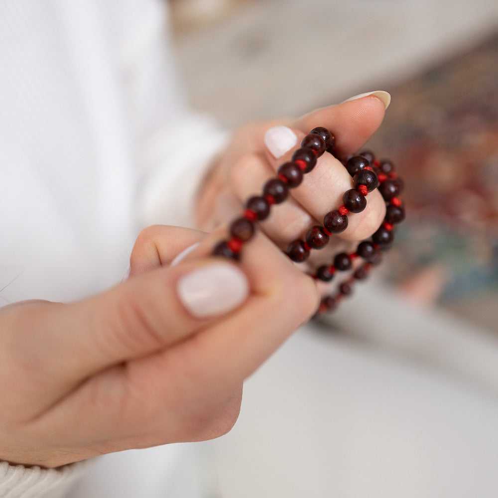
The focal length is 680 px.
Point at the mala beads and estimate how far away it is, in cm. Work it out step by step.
Location: (332, 220)
Edges: (214, 246), (400, 199)
Size in the image = √((400 − 214)² + (246 − 199)²) = 192 px
True size ≈ 5.5 cm
Distance from the camera = focal length × true size ÷ size in the image = 680 × 5.5 ÷ 192 = 19.5 cm
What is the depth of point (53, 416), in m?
0.159
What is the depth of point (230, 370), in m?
0.153
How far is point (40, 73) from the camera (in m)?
0.248
